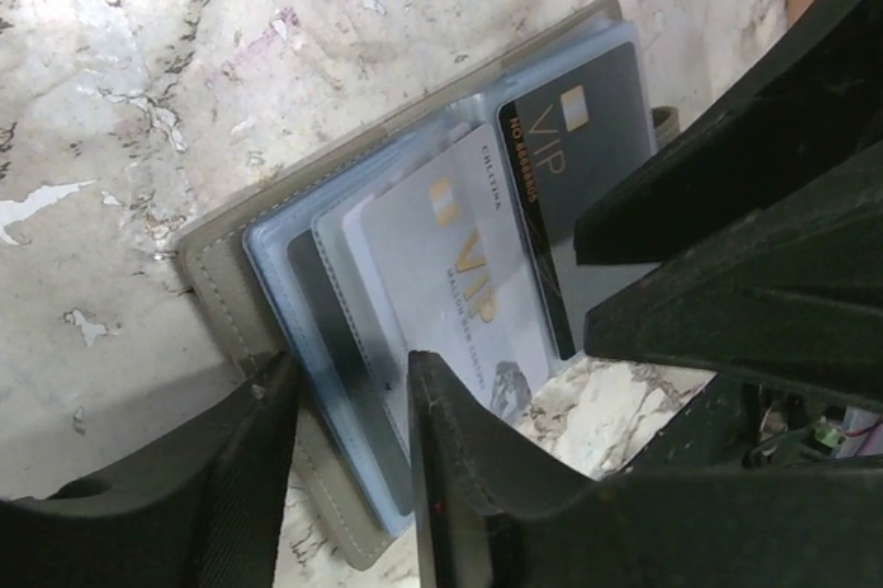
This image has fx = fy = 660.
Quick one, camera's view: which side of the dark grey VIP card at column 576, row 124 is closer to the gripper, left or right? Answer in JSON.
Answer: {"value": "left"}
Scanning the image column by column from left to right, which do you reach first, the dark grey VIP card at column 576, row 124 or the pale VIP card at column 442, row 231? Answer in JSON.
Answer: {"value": "the pale VIP card"}
